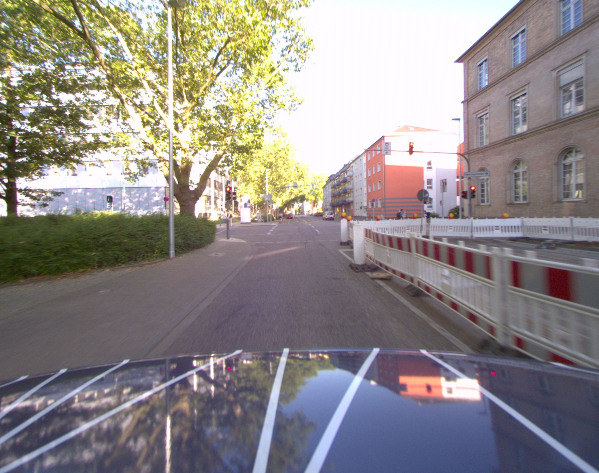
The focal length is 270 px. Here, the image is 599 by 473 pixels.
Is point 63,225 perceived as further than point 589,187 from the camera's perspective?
No

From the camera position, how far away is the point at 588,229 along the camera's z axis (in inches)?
433

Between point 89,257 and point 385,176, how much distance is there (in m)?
37.2

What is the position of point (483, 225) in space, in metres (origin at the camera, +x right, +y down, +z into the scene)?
(9.45, -0.62, 14.29)

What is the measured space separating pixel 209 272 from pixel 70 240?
3.89 m

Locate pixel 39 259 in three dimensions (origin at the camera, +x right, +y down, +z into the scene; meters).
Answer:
(-6.03, 0.51, 5.91)

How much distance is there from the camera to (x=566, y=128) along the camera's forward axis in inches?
542

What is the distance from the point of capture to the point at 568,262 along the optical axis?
29.7 ft

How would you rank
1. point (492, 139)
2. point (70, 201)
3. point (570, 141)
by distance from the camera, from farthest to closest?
point (70, 201), point (492, 139), point (570, 141)

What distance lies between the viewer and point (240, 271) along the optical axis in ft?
26.1

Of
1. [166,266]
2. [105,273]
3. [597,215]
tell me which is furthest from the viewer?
[597,215]

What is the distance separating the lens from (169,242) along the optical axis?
8.57 meters

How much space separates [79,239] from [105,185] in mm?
35013

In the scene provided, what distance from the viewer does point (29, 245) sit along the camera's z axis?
5.88 m

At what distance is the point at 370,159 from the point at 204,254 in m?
40.3

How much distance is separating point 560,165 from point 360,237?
14522 millimetres

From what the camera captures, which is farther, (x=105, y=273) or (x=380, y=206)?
(x=380, y=206)

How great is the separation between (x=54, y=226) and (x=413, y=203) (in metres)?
38.7

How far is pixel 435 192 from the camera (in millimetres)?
38323

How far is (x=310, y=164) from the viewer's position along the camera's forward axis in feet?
148

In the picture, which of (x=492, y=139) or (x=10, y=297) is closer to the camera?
(x=10, y=297)

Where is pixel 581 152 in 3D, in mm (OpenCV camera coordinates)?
(13423, -4074, 13160)

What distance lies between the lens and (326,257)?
9.88m
